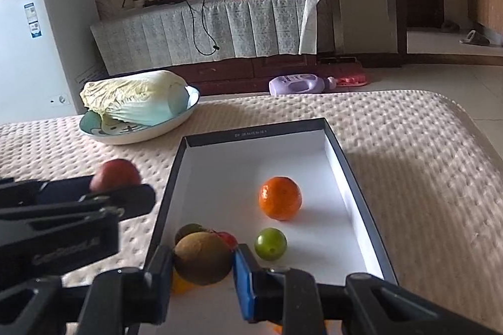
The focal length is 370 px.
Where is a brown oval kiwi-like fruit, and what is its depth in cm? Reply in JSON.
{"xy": [201, 256], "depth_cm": 12.7}
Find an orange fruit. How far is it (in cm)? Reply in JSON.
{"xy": [279, 195], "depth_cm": 32.6}
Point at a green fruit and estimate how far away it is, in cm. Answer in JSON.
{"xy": [270, 243], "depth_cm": 28.8}
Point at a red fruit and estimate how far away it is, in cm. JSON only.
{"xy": [118, 173], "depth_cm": 23.0}
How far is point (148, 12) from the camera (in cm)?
185.9
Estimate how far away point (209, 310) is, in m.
0.267
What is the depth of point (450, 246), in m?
0.262
